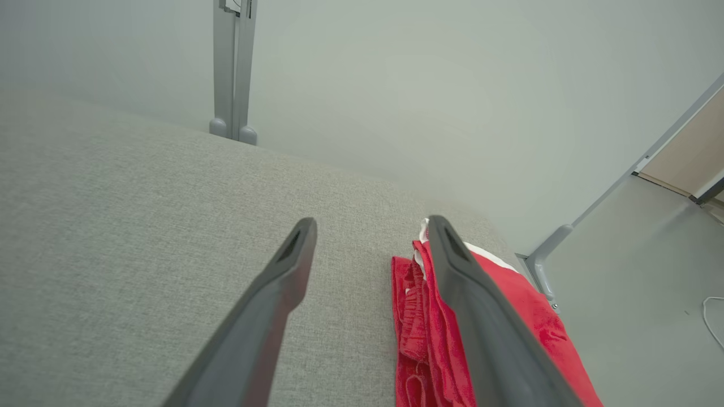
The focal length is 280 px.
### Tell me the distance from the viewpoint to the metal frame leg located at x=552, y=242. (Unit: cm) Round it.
90 centimeters.

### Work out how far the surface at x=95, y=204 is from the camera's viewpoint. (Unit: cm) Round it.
23 centimeters.

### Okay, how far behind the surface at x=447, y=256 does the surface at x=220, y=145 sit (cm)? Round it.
30 centimeters.

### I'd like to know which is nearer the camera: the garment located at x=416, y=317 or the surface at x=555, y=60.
The garment located at x=416, y=317.

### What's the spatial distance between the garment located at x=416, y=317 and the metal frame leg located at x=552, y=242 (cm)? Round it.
90 centimeters.

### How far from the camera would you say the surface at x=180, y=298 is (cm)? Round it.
20 centimeters.

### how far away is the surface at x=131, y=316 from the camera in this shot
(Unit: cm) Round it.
18 centimeters.

